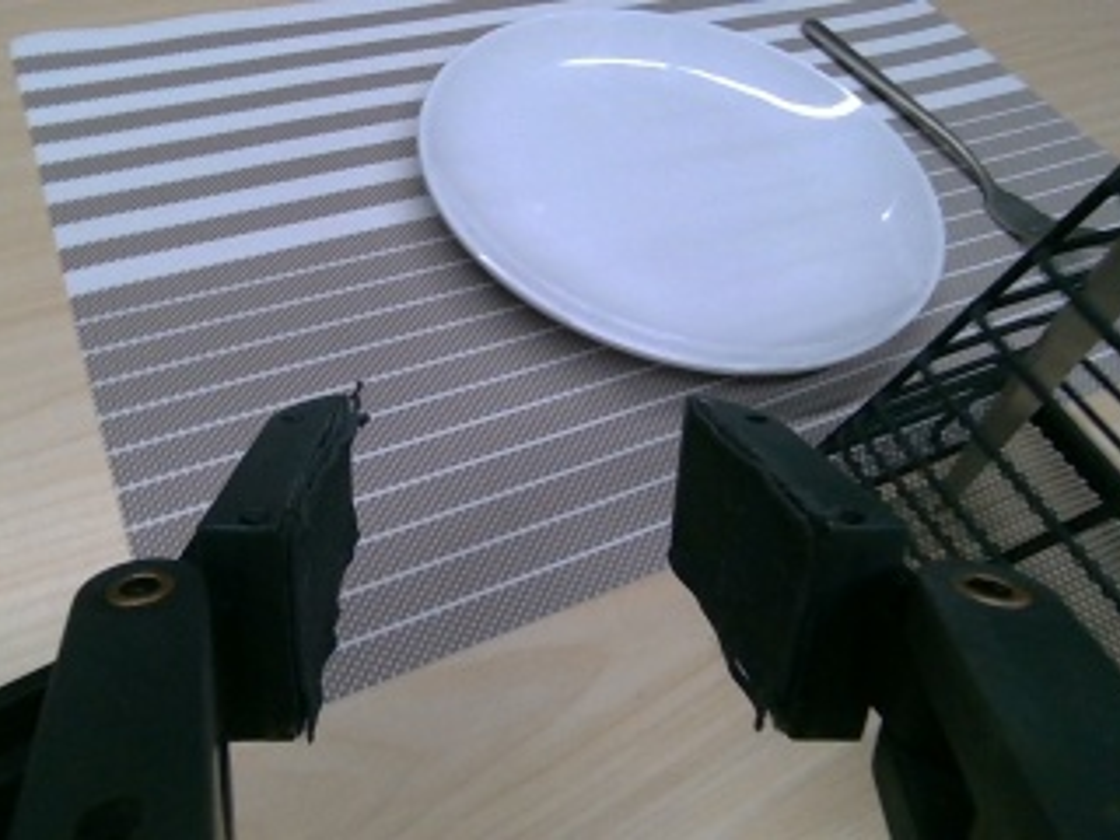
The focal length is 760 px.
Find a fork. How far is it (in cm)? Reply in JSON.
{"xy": [922, 113], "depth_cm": 34.3}
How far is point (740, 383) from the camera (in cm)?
25.7
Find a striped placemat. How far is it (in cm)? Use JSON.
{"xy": [239, 264], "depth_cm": 26.2}
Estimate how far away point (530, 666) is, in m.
0.200
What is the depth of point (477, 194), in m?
0.279
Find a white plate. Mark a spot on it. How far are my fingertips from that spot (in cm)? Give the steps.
Where the fingertips would meet: at (519, 470), depth: about 11.4 cm
White plate: at (673, 187), depth: about 29.9 cm
Forward = object depth - fingertip depth = 29.9 - 11.4 = 18.5 cm
Right of the fingertips: about 7.7 cm
Down from the fingertips: about -10.0 cm
Straight-line distance = sqrt(forward^2 + right^2 + down^2) = sqrt(18.5^2 + 7.7^2 + (-10.0)^2) = 22.4 cm
